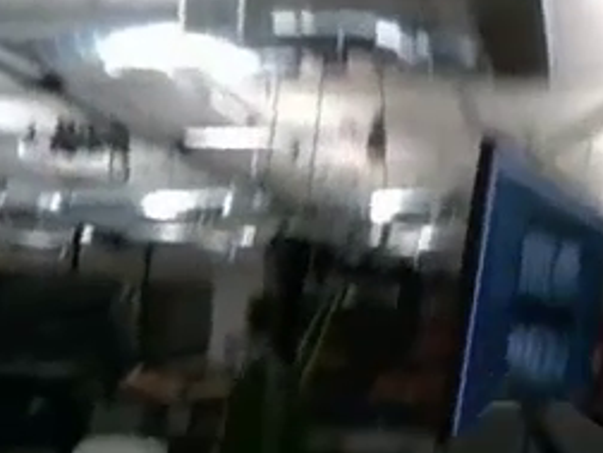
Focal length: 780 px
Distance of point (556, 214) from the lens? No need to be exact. It's about 1.2 m away.
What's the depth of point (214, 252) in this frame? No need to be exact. 5.4 m or so.
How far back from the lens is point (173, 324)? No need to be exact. Somewhere near 5.3 m.
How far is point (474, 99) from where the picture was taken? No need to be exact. It's 4.9 m away.
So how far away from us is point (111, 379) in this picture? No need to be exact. That's 5.3 m.
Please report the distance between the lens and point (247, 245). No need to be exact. Point (247, 245) sits about 5.3 m away.
